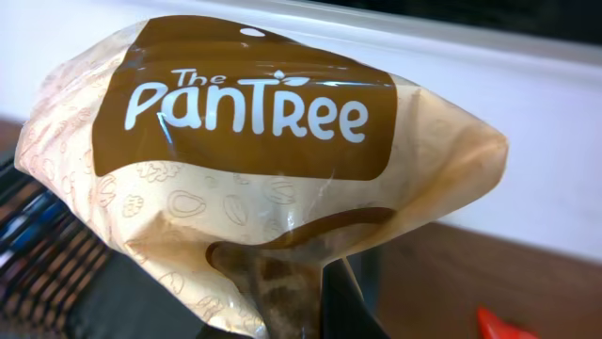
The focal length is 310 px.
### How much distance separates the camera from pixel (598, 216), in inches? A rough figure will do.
22 in.

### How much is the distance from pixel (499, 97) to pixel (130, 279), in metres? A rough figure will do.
0.64 m.

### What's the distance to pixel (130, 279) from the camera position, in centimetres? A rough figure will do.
50 cm.

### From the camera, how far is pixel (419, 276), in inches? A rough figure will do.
23 in.

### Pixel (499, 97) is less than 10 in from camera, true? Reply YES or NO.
NO.

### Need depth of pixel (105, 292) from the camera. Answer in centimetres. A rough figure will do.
49 cm.

